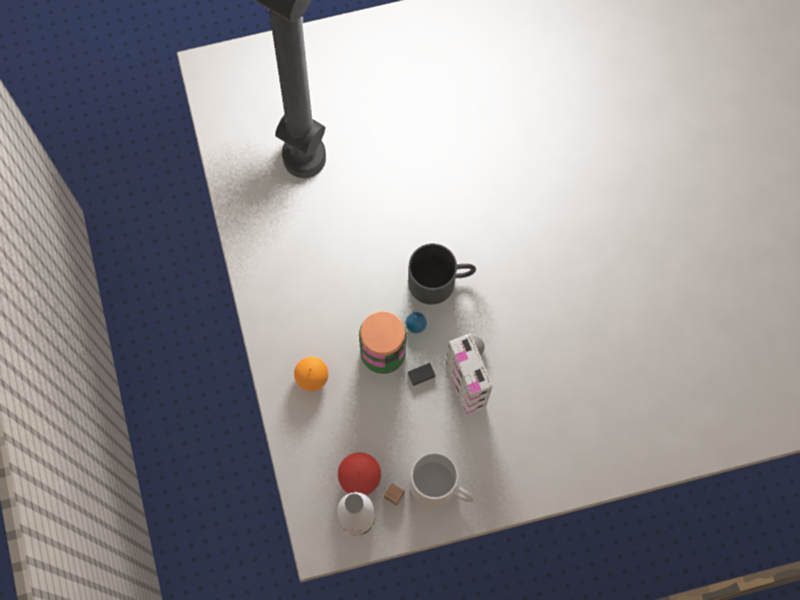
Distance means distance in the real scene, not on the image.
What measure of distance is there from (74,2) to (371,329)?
1.552m

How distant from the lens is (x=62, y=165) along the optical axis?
3.302 meters

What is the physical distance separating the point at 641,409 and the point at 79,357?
1.103 m

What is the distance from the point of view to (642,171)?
2572 mm

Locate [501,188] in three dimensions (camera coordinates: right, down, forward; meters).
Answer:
(0.190, -0.209, 2.561)

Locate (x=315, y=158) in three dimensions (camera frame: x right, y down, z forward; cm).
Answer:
(-15.7, -26.3, 253.8)

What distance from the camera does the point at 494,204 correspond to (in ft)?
8.372

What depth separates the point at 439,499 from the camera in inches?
90.97

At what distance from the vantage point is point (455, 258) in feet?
7.946

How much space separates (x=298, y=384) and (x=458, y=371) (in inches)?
11.64

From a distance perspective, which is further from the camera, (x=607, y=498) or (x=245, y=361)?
(x=245, y=361)

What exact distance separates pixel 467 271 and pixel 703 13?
0.716m

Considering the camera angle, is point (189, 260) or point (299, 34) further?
point (189, 260)

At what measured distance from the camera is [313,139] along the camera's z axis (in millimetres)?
2427

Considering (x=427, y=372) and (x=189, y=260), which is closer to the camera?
(x=427, y=372)

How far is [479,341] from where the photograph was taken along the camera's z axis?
2439mm

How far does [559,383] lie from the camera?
2.456m

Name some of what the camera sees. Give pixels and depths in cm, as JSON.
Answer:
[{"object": "jar", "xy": [382, 342], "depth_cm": 233.0}, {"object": "mug", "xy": [436, 480], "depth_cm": 240.1}]
